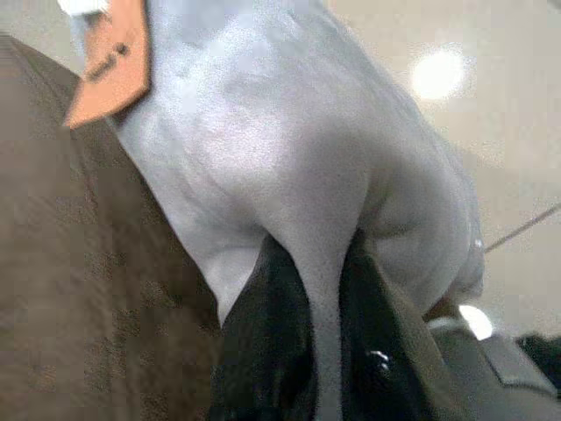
Input: the depth at the spot at (139, 81) in mm? Answer in JSON.
Output: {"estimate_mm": 115}
Input: the depth at the pillow located at (264, 158) in mm? Answer in JSON.
Output: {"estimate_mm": 73}
Input: Which is the closer of the two, the spot at (226, 168) or the spot at (192, 24)? Answer in JSON.
Output: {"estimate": "spot at (226, 168)"}
Input: Guess how far the spot at (239, 253) is from the lens. (Unit: mm) Answer in JSON.
Output: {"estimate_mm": 105}
Input: how far away is the spot at (216, 76) from the camera in this shot
(Unit: mm) Answer in JSON.
Output: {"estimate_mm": 94}
Input: Could you check which is nearer to the camera, the spot at (353, 148) or the spot at (166, 87)? Answer in JSON.
Output: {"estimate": "spot at (353, 148)"}
Input: Straight-line distance, the spot at (353, 148) to the pillow located at (264, 158) in mm? Answer in JSON.
Output: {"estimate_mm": 19}
